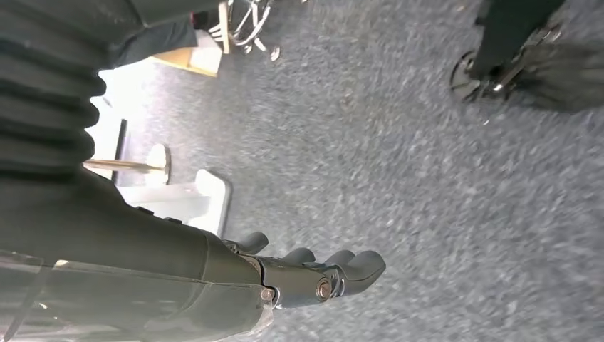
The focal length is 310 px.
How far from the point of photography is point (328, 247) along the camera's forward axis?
81.6 centimetres

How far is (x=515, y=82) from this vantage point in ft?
1.67

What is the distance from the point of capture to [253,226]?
3.635 feet
